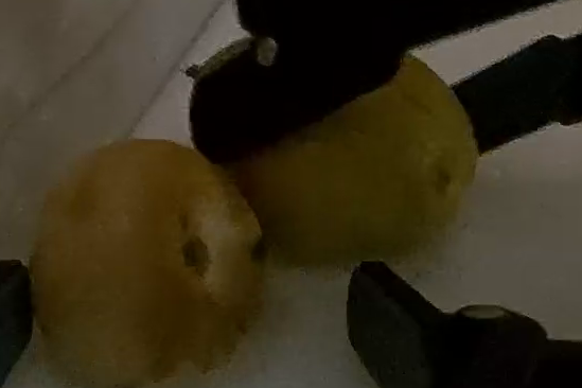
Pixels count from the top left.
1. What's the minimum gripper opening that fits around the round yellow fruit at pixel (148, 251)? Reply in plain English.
About 4.5 centimetres, judging by the image.
